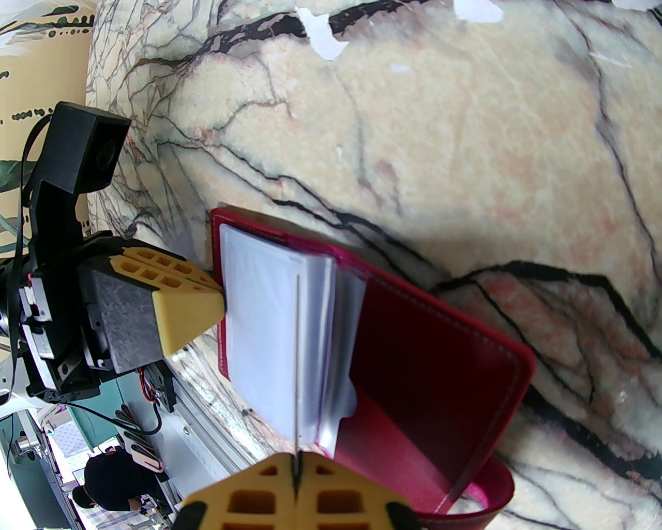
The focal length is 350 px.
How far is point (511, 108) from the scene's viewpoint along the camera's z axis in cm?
6.7

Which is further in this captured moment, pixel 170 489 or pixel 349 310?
pixel 170 489

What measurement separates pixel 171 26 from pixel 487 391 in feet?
0.830

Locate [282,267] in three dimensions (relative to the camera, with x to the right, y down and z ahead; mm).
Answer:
(-6, 0, 129)

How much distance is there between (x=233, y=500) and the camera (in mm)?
64

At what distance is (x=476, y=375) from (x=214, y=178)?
0.487 feet

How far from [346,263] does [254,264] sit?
45 millimetres

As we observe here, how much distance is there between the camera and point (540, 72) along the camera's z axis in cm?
5.7

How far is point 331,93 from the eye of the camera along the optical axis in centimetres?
10.6

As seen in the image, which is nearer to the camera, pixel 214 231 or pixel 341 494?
pixel 341 494

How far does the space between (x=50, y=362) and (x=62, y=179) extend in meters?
0.091

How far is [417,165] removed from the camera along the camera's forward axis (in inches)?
3.61

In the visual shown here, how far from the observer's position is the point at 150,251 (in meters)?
0.184

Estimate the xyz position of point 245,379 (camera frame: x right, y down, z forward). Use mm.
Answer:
(-28, 58, 174)

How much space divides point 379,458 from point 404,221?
0.083 m

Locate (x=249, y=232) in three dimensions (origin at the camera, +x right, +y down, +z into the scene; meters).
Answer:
(-0.022, -0.016, 0.150)

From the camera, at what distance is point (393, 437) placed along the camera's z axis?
10.1cm

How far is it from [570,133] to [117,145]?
19.5 cm

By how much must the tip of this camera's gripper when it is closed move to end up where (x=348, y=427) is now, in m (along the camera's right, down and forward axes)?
(0.017, 0.013, 0.033)

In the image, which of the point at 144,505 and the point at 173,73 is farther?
the point at 144,505

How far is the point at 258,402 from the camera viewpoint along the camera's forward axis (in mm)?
168

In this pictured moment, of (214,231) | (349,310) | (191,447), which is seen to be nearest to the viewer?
(349,310)

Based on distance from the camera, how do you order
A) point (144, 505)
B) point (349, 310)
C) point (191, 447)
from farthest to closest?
point (144, 505) → point (191, 447) → point (349, 310)

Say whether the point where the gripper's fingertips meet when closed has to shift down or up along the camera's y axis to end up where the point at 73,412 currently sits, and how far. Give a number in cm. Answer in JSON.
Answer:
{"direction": "down", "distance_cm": 30.8}

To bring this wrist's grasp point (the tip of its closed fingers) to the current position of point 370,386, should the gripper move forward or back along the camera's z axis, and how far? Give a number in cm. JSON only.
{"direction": "forward", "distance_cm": 1.9}

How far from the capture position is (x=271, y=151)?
0.135 metres

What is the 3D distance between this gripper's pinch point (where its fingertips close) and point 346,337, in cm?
3.9
